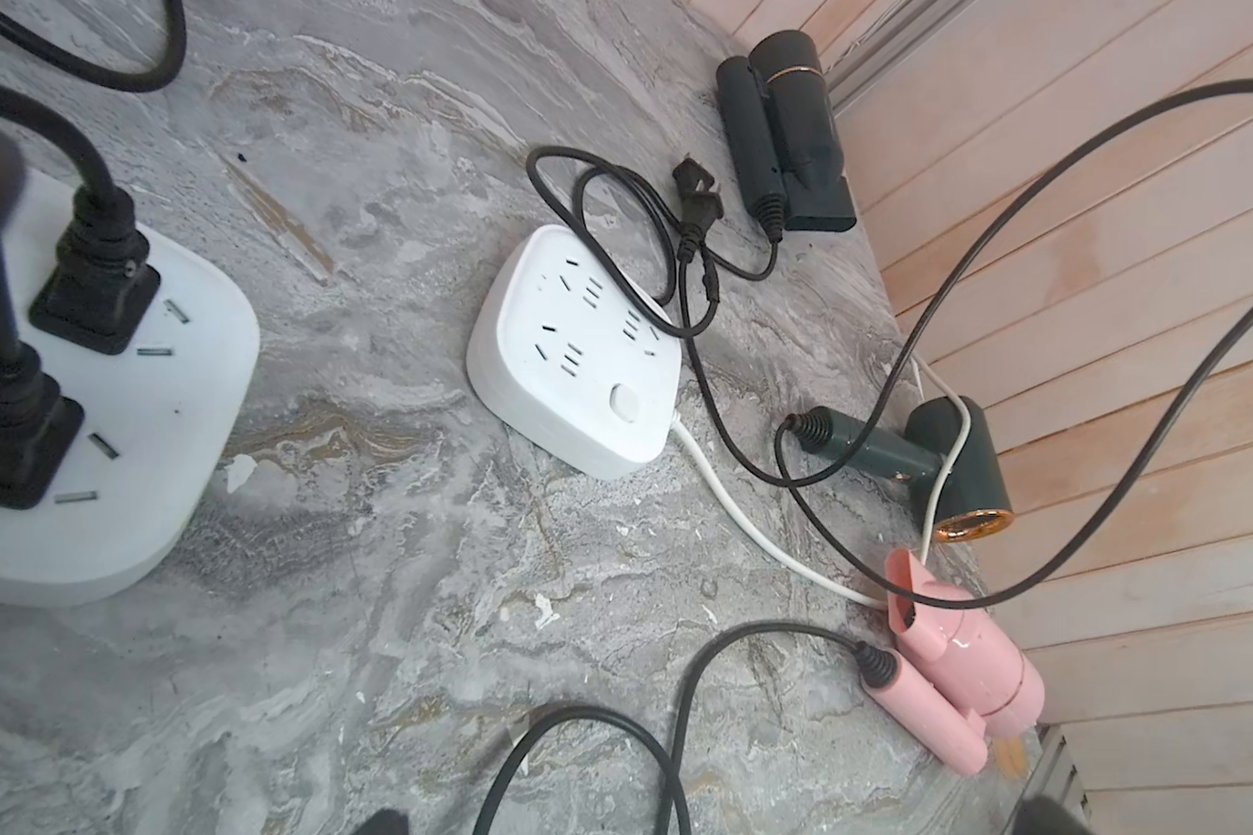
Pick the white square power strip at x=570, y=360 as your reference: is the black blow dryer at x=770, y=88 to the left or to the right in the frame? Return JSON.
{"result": "right"}
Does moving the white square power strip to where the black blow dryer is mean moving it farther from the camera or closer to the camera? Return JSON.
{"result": "farther"}
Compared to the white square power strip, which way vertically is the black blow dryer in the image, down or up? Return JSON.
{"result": "up"}
